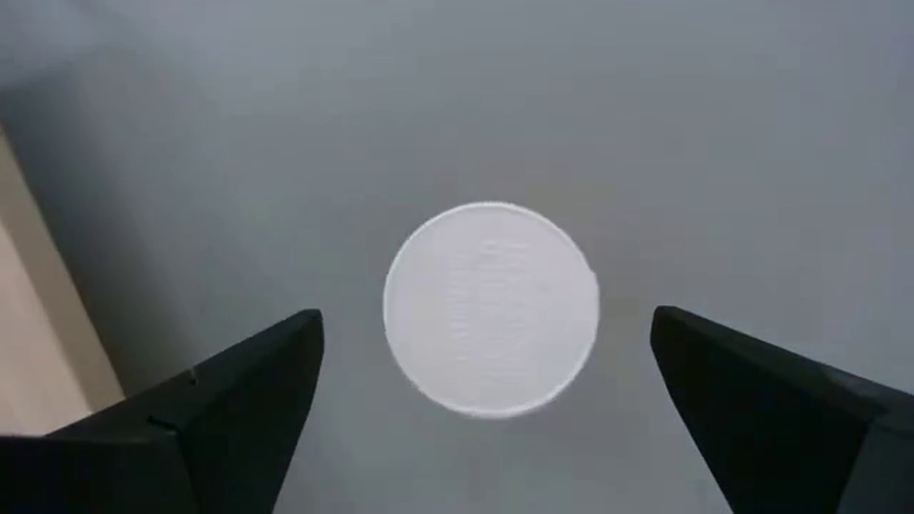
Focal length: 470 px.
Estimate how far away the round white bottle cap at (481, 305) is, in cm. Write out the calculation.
Actual span ≈ 4.4 cm
Opposite edges: (393, 261), (587, 358)
Apparent span = sqrt((587 - 393)^2 + (358 - 261)^2) = 217 px
Distance from the camera = focal length * actual span / apparent span = 470 * 4.4 / 217 = 9.5 cm
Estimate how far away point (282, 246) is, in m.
0.169
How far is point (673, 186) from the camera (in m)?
0.152
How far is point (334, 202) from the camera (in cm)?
16.5
